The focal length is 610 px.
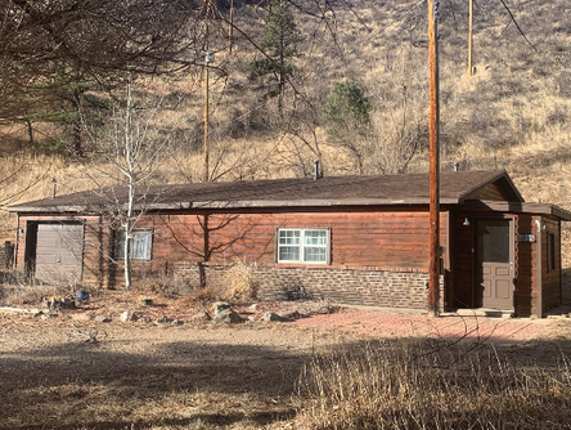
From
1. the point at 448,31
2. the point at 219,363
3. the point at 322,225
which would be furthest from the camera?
the point at 448,31

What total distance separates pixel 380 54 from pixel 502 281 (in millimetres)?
19877

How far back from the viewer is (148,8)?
171 inches

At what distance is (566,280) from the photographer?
20126 millimetres

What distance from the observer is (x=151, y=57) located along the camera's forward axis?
4368 millimetres

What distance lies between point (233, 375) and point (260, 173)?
2505 centimetres

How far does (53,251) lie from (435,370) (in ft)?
57.0

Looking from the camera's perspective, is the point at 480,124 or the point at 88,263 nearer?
the point at 88,263

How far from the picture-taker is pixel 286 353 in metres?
8.93

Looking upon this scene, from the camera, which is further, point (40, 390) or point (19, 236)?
point (19, 236)

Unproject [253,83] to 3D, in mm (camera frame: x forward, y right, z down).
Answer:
(5280, -269, -1136)

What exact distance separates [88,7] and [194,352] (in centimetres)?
609

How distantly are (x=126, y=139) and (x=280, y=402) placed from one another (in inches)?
466

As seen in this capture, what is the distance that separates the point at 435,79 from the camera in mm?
13387

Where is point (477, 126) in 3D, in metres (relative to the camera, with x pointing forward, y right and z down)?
(33.88, 10.82, -4.96)

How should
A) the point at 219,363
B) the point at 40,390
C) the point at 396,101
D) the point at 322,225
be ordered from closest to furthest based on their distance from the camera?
the point at 40,390
the point at 219,363
the point at 322,225
the point at 396,101

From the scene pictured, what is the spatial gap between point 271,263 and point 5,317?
6.71 m

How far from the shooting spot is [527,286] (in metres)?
14.4

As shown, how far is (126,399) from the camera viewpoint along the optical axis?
20.4 feet

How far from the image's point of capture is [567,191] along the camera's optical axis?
26561mm

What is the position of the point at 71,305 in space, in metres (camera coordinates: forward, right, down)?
(14.03, -4.76, 2.01)

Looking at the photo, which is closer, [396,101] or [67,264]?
[67,264]

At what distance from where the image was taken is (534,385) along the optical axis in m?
5.49
